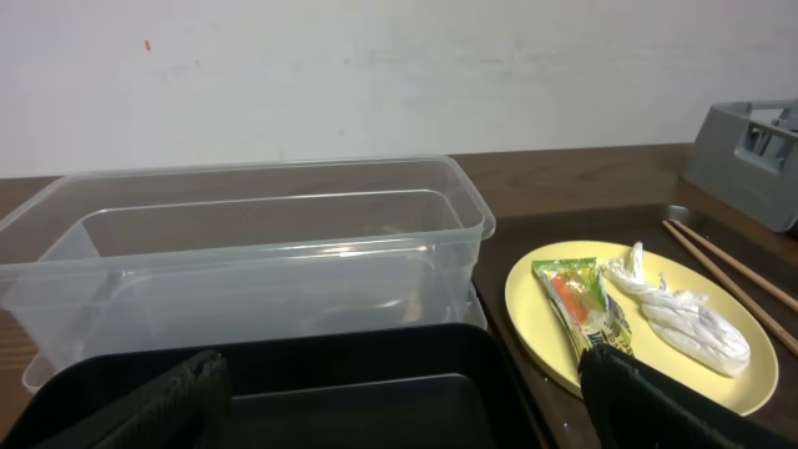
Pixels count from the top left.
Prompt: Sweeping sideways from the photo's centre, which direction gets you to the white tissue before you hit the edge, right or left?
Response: right

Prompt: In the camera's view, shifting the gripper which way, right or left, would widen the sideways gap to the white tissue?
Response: left

